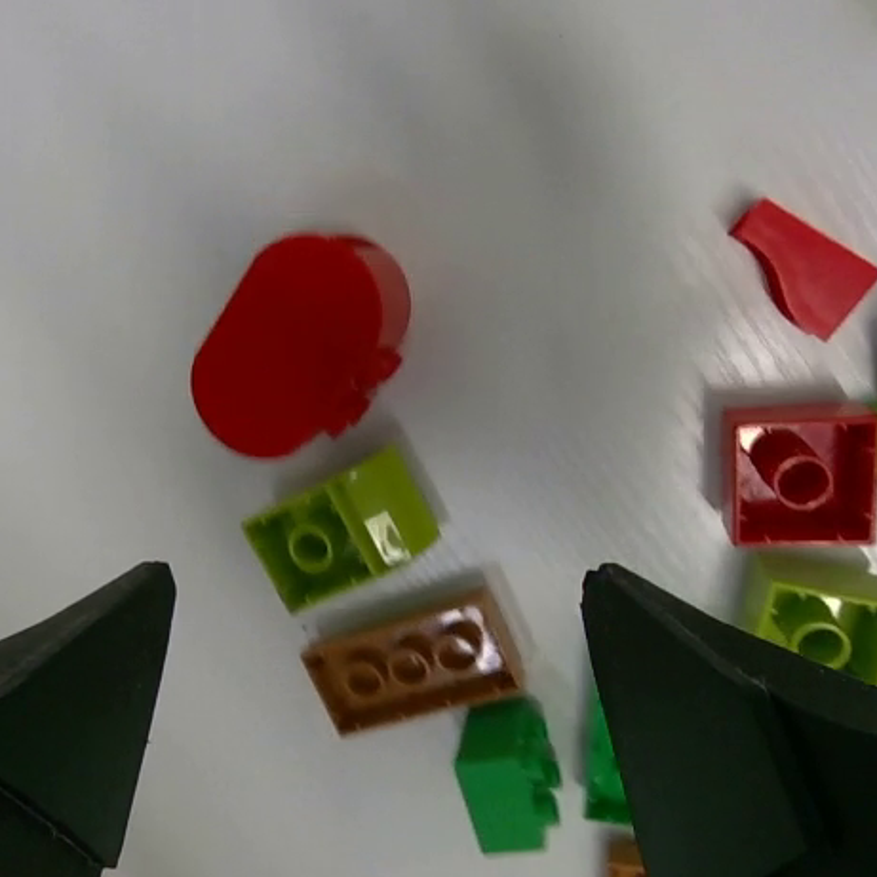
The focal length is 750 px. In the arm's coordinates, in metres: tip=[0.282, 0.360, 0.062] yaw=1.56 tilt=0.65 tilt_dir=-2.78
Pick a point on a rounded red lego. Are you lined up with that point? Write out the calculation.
Rounded red lego: pixel (297, 350)
Spot straight below the gripper: (448, 473)
Error right in the picture ≈ -0.033 m
Error up in the picture ≈ 0.039 m
Picture right, in the arm's axes = (cos(yaw), sin(yaw)) = (cos(1.56), sin(1.56)) = (0.011, 1.000)
Picture up, in the arm's axes = (-sin(yaw), cos(yaw)) = (-1.000, 0.011)
Move = error right × picture right + error up × picture up = -0.033 × (0.011, 1.000) + 0.039 × (-1.000, 0.011) = (-0.039, -0.033) m
Target = tip + move = (0.282, 0.360) + (-0.039, -0.033) = (0.243, 0.327) m
Length of the move = √((-0.039)² + (-0.033)²) = 0.051 m
Lined up (within 0.02 m)? 0.051 ≥ 0.02, so no
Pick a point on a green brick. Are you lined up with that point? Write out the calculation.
Green brick: pixel (505, 765)
Spot straight below the gripper: (448, 473)
Error right in the picture ≈ 0.023 m
Error up in the picture ≈ -0.075 m
Picture right, in the arm's axes = (cos(yaw), sin(yaw)) = (cos(1.56), sin(1.56)) = (0.011, 1.000)
Picture up, in the arm's axes = (-sin(yaw), cos(yaw)) = (-1.000, 0.011)
Move = error right × picture right + error up × picture up = 0.023 × (0.011, 1.000) + (-0.075) × (-1.000, 0.011) = (0.075, 0.022) m
Target = tip + move = (0.282, 0.360) + (0.075, 0.022) = (0.357, 0.382) m
Length of the move = √(0.075² + 0.022²) = 0.078 m
Lined up (within 0.02 m)? 0.078 ≥ 0.02, so no
